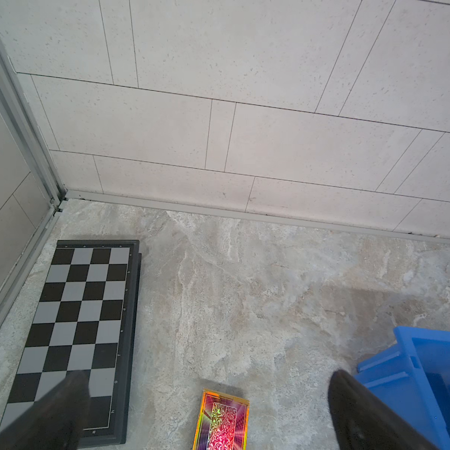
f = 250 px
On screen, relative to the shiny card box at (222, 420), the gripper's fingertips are higher.
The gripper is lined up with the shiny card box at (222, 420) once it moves 0.011 meters right and 0.228 meters down.
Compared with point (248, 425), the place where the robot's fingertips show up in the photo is higher.
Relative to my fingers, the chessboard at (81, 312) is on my left.
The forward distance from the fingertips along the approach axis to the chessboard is 0.186 meters.
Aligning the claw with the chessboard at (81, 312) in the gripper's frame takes 0.172 meters left and 0.151 meters down.
